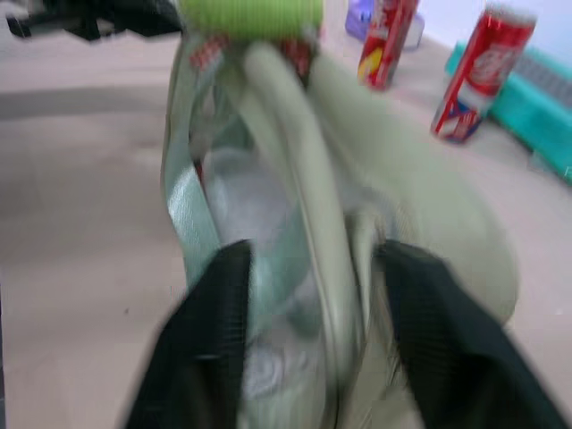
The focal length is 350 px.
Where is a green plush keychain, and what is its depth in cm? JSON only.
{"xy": [266, 20], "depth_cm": 13.1}
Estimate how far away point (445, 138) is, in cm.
43.6
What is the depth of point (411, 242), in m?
0.101
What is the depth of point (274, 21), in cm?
13.2
